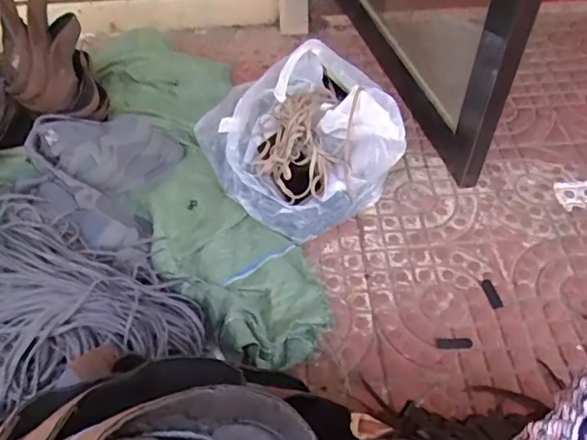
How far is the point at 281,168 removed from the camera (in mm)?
1013

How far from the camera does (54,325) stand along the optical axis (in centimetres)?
76.4

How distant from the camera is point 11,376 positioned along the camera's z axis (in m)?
0.76

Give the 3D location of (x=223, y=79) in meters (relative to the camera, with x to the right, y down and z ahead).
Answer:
(-0.180, -0.362, 1.331)

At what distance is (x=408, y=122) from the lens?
3.916 ft

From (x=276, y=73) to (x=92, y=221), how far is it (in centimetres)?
54.4

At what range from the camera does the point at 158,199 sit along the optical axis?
42.00 inches

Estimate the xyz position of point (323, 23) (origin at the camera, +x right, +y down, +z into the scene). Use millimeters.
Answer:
(83, -553, 1444)

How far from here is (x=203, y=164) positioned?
1.15 meters

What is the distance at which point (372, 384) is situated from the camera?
84.2cm

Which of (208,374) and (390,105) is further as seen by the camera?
(390,105)

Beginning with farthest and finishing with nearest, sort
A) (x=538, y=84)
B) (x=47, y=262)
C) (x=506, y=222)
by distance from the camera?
(x=538, y=84)
(x=506, y=222)
(x=47, y=262)

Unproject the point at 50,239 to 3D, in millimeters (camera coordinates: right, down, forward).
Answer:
(-399, 32, 857)

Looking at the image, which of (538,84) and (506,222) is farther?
(538,84)

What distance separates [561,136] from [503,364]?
64.6 cm

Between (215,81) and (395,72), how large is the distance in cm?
45.9

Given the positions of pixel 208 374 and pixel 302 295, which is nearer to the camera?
pixel 208 374

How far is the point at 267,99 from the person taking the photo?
112.6cm

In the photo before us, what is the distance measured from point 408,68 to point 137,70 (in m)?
0.65

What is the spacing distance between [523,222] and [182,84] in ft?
2.82

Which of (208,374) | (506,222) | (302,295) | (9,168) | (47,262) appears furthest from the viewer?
(9,168)

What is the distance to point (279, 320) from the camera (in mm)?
897
